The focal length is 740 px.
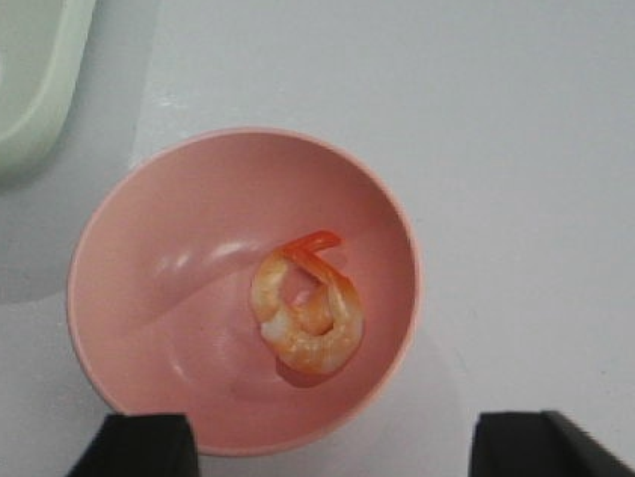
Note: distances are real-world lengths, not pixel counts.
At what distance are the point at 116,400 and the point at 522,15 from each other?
0.297 m

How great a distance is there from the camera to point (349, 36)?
1.346 feet

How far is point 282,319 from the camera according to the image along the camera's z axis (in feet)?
1.047

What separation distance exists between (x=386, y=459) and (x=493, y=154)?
161 millimetres

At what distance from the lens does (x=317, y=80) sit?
398 mm

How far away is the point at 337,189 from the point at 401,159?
6.9cm

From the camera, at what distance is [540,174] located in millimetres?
370

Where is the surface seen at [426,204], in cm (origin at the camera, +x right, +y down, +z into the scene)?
(5.3, -1.6, 36.3)

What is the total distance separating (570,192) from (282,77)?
0.522ft

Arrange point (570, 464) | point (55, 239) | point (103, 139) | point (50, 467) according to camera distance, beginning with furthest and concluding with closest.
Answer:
point (103, 139) > point (55, 239) > point (50, 467) > point (570, 464)

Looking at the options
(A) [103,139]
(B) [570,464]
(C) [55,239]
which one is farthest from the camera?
(A) [103,139]

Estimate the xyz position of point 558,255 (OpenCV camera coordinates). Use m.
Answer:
(0.113, 0.008, 0.349)

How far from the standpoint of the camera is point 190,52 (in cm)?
40.8

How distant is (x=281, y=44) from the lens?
16.12 inches

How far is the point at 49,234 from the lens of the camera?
1.186 feet

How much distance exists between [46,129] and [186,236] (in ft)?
0.256

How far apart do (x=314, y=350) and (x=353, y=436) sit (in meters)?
0.041

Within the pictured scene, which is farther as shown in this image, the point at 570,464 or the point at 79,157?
the point at 79,157

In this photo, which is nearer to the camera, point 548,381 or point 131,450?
point 131,450

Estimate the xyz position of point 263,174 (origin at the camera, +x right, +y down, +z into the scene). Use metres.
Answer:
(-0.024, -0.028, 0.324)

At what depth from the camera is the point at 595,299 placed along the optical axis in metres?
0.339

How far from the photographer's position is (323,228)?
33.3 centimetres

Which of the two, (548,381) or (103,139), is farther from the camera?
(103,139)
